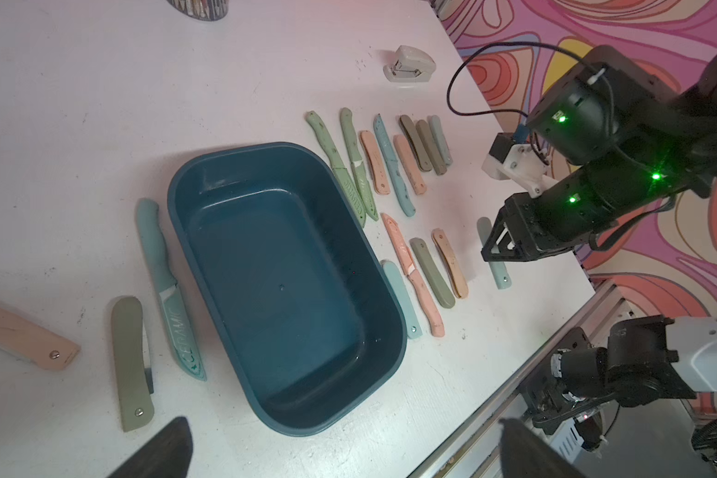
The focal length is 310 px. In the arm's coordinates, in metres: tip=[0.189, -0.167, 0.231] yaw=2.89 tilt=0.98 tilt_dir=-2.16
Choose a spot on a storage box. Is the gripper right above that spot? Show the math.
Storage box: pixel (286, 285)
Where the gripper would land: (233, 421)
Error right in the image ≈ 0.035 m
Error up in the image ≈ 0.121 m
Image right, in the arm's axes = (cos(yaw), sin(yaw)) = (cos(2.89), sin(2.89)) = (-0.969, 0.249)
Image up, in the arm's axes = (-sin(yaw), cos(yaw)) = (-0.249, -0.969)
Move = error right × image right + error up × image up = 0.035 × (-0.969, 0.249) + 0.121 × (-0.249, -0.969) = (-0.064, -0.109) m
Goal = tip + move = (0.189, -0.167) + (-0.064, -0.109) = (0.125, -0.276) m
Distance to move = √((-0.064)² + (-0.109)²) = 0.126 m
Lined up (within 0.02 m)? 0.126 ≥ 0.02, so no
